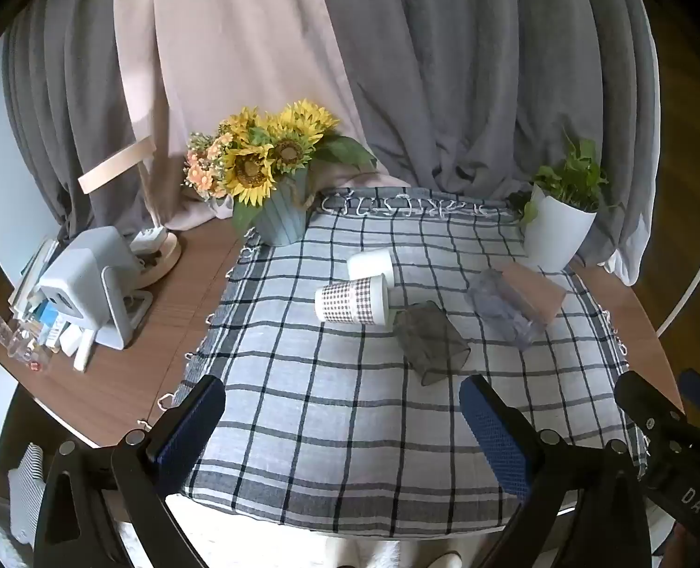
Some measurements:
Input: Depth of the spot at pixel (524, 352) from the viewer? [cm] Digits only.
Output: 35.3
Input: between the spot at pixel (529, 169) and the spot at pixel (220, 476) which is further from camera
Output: spot at pixel (529, 169)
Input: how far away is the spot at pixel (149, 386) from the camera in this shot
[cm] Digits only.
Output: 33.7
